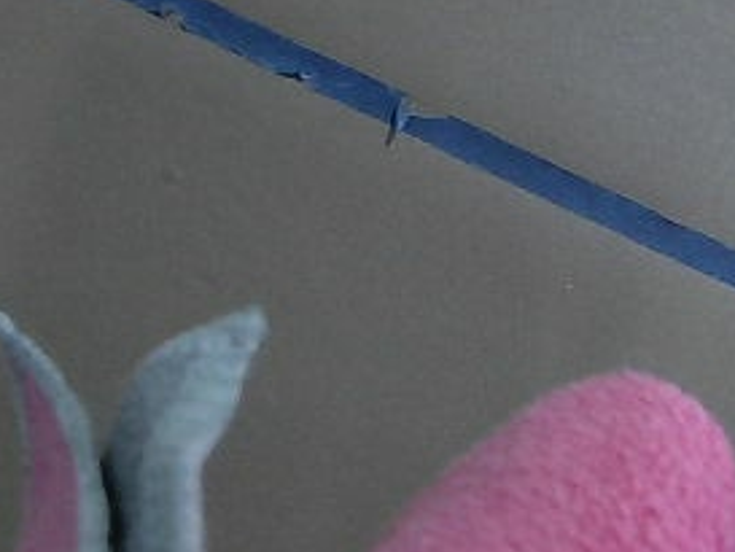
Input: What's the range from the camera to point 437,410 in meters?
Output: 0.325 m
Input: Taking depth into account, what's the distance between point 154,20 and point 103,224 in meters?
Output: 0.056 m
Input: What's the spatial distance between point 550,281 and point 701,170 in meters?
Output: 0.052 m
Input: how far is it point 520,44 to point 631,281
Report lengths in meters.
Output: 0.071 m
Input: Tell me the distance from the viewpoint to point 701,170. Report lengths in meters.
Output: 0.332 m
